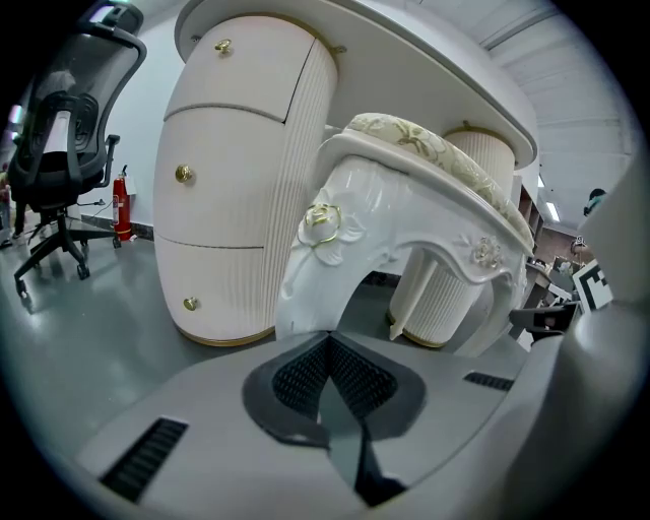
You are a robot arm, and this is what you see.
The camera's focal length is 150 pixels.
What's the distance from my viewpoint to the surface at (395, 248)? 4.0 inches
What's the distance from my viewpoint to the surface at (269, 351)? 3.1 inches
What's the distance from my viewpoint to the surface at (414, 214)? 3.8 inches
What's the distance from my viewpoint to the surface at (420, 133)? 3.1 inches
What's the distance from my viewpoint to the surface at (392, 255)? 4.0 inches
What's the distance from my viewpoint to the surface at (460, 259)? 4.5 inches
